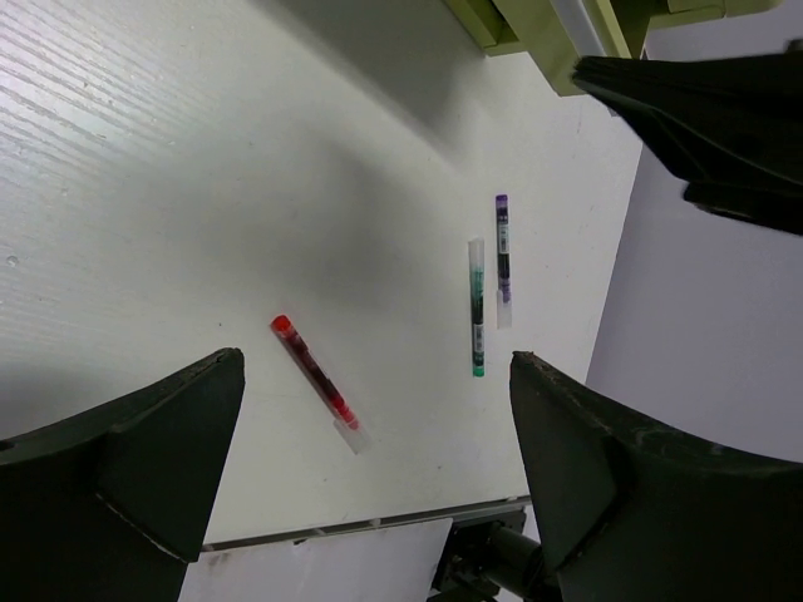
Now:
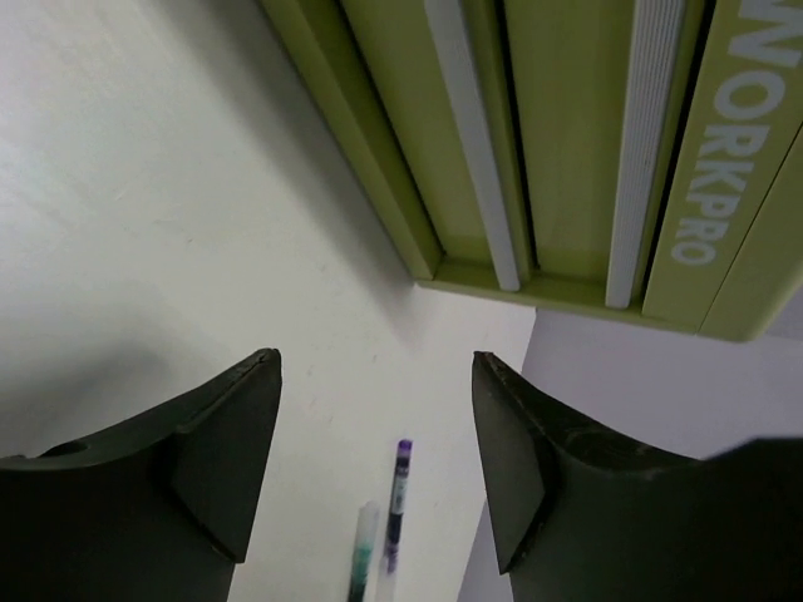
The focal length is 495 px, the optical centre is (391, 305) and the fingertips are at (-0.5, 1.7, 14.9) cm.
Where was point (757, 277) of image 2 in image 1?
out of view
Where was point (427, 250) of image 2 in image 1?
[487, 18]
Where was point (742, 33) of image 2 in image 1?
out of view
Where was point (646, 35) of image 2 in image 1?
out of view
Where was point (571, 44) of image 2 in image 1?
out of view
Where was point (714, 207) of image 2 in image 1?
out of view
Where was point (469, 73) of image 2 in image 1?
out of view
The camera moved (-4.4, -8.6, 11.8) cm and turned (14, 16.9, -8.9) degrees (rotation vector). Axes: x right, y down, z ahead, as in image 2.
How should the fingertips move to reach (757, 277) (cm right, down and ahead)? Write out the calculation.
Match in image 1: out of view, so can't triangulate
Depth: about 21.9 cm
Right of the camera: about 16.4 cm
Down from the camera: about -1.3 cm
Offset = (right, down, depth) - fingertips = (16.4, -1.3, 21.9) - (-0.5, 1.7, 14.9) = (16.9, -3.0, 7.0) cm
Would the fingertips close on that exact spot? no
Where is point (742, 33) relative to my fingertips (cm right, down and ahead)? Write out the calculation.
Match in image 1: out of view, so can't triangulate
Depth: about 13.2 cm
Right of the camera: about 9.5 cm
Down from the camera: about -7.4 cm
Offset = (right, down, depth) - fingertips = (9.5, -7.4, 13.2) - (-0.5, 1.7, 14.9) = (10.0, -9.1, -1.7) cm
Would the fingertips close on that exact spot? no
